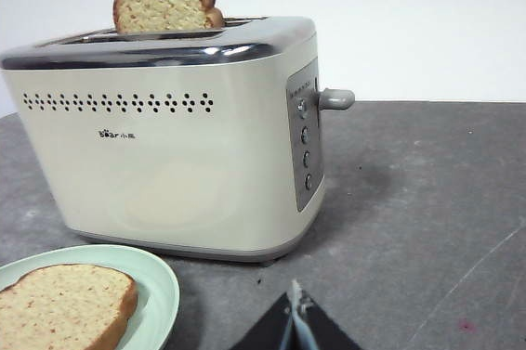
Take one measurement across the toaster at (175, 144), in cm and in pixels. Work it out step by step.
Actual span ≈ 24.2 cm
Opposite edges: (37, 156), (321, 133)
Apparent span = √((321 − 37)² + (156 − 133)²) = 285 px
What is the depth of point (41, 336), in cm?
27.9
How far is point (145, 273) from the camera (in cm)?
34.0
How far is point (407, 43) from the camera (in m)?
0.680
